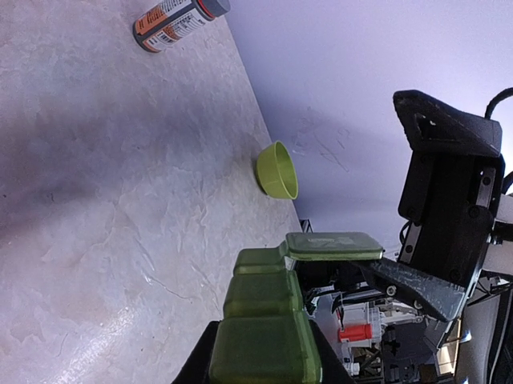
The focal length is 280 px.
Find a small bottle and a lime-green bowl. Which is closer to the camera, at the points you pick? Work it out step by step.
Small bottle: at (171, 19), depth: about 25.9 cm
Lime-green bowl: at (276, 176), depth: about 47.9 cm
Depths: 25.9 < 47.9
Answer: small bottle
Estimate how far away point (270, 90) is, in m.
0.694
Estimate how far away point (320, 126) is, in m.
0.696
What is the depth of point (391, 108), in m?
0.626
